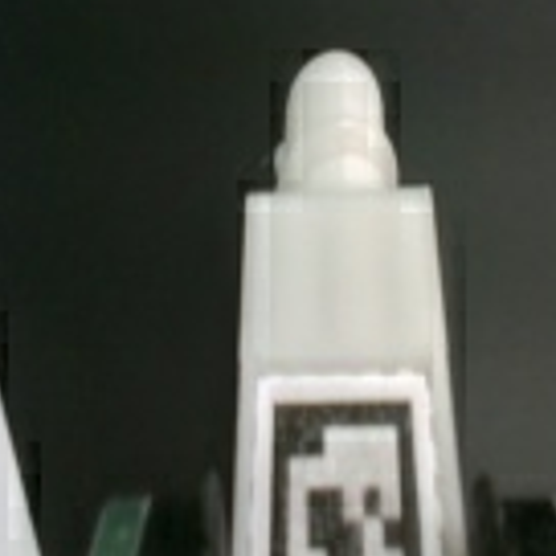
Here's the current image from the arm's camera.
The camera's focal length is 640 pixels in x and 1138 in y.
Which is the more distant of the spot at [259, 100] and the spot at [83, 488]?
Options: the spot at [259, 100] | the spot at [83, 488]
the spot at [259, 100]
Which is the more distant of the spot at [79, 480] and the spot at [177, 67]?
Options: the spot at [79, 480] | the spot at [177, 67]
the spot at [177, 67]
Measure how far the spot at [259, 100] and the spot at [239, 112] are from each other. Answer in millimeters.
6 mm
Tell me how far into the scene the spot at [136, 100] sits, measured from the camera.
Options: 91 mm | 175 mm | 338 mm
175 mm
